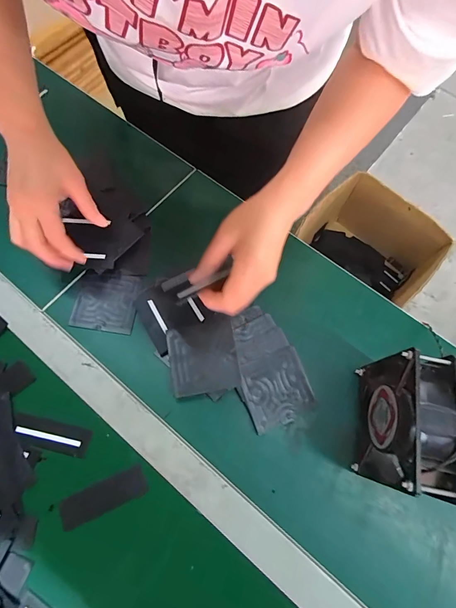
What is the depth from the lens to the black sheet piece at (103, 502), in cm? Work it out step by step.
Opposite edges: (60, 518), (145, 477)
True span across the line of sight ≈ 10.4 cm
Apparent span = √((145 - 60)² + (518 - 477)²) = 94 px
Focal length ≈ 320 px
Distance = focal length × true span / apparent span = 320 × 10.4 / 94 = 35.4 cm
